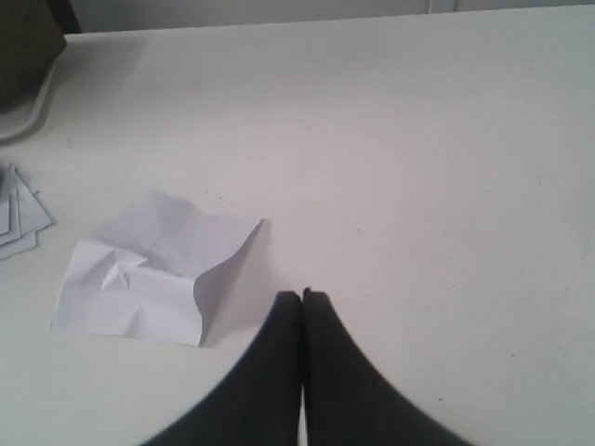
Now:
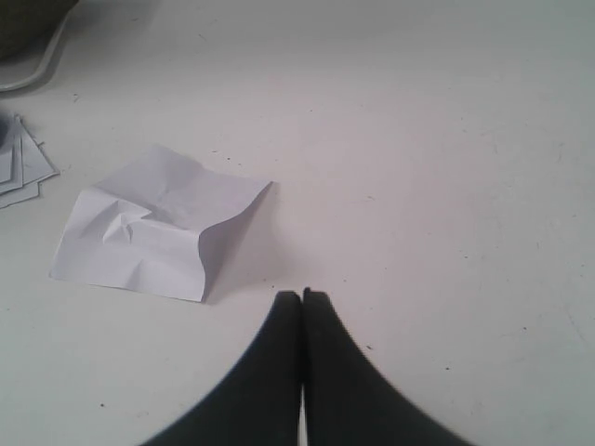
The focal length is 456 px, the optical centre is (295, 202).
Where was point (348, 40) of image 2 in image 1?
[330, 72]
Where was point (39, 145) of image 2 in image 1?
[34, 194]
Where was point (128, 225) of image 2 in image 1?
[125, 273]
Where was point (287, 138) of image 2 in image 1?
[276, 175]
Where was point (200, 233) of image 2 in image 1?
[195, 279]
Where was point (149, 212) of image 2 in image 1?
[145, 259]
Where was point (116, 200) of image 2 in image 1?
[113, 249]
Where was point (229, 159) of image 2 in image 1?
[220, 198]
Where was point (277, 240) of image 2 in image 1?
[270, 278]
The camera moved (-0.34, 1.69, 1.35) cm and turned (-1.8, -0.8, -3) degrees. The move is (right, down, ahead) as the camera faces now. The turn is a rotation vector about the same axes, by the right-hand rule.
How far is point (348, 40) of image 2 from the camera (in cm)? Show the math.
Match in image 1: (330, 72)
Lens distortion: small
Corrected for the turn = (330, 72) rotated by (1.8, 0.8, 3) degrees = (344, 58)
Shift in y = 58 − 40 = 18 px
Pixels from centre = 58 − 202 = -144 px
Depth = (focal length × move down − pixels from centre × move ahead) / shift = (456 × 1.69 − (-144) × 1.35) / 18 = (770.64 − (-194.4)) / 18 = 965.04 / 18 = 53.6 cm
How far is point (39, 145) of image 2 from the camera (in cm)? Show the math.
Match in image 1: (34, 194)
Lens distortion: small
Corrected for the turn = (34, 194) rotated by (1.8, 0.8, 3) degrees = (43, 166)
Shift in y = 166 − 145 = 21 px
Pixels from centre = 166 − 202 = -36 px
Depth = (focal length × move down − pixels from centre × move ahead) / shift = (456 × 1.69 − (-36) × 1.35) / 21 = (770.64 − (-48.6)) / 21 = 819.24 / 21 = 39.0 cm
